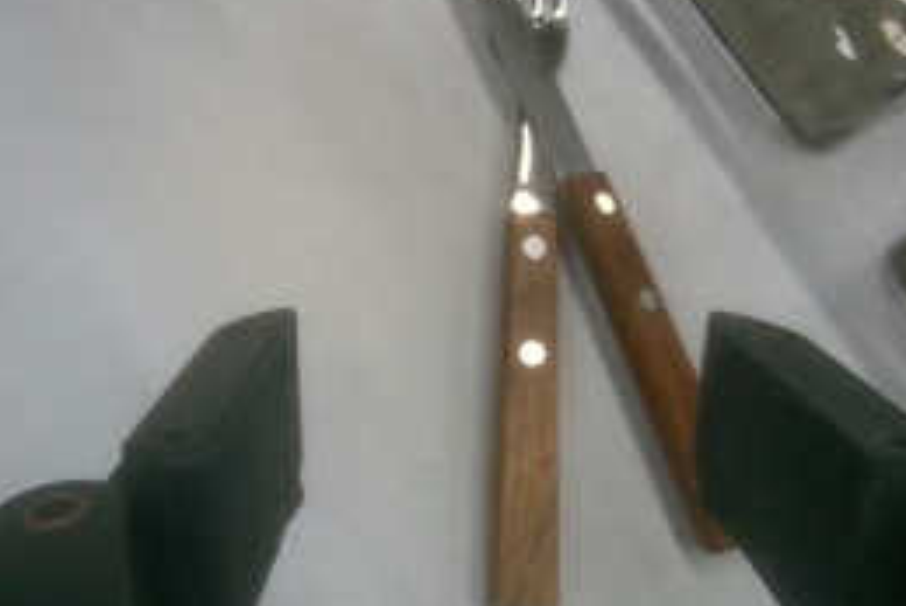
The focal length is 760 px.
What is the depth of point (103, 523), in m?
0.066
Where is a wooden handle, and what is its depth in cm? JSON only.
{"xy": [659, 362], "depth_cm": 18.5}
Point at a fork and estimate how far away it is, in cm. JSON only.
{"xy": [526, 530], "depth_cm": 17.3}
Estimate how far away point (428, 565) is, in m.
0.180
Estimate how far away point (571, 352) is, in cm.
19.6
